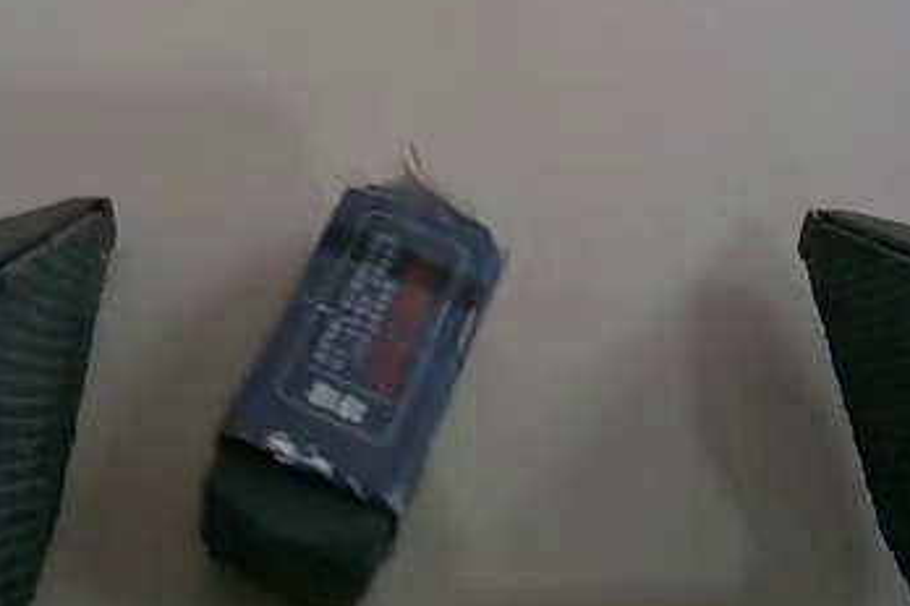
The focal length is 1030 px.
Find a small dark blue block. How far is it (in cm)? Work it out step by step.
Pixel: (346, 382)
Opposite edges: (261, 347), (440, 422)
Size in the image = √((440 − 261)² + (422 − 347)²) = 194 px
True size ≈ 1.8 cm
Distance = focal length × true size / size in the image = 1030 × 1.8 / 194 = 9.6 cm
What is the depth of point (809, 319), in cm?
11.5
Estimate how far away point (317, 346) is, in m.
0.095
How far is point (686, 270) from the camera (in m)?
0.119
